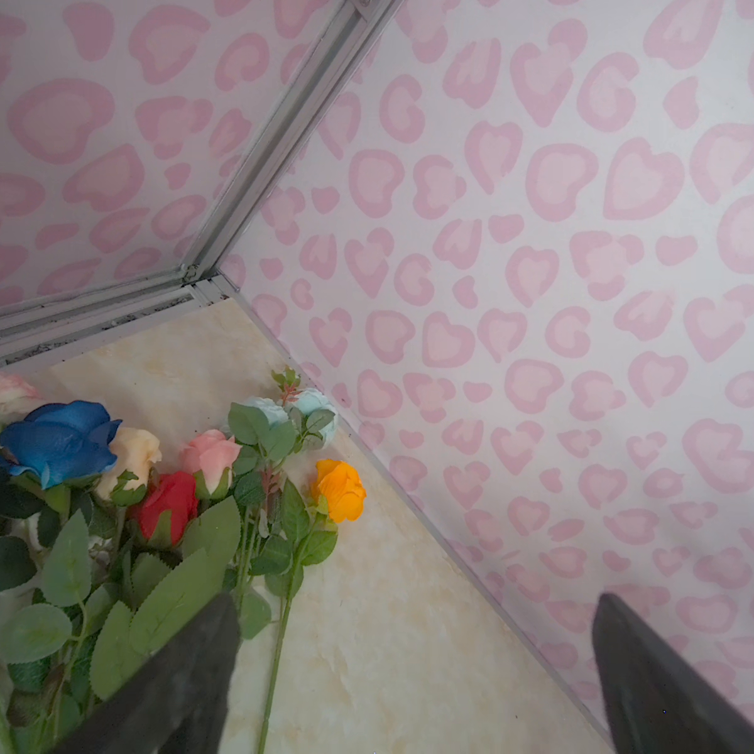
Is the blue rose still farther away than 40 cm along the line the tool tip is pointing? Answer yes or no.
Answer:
No.
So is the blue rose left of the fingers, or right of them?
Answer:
Left.
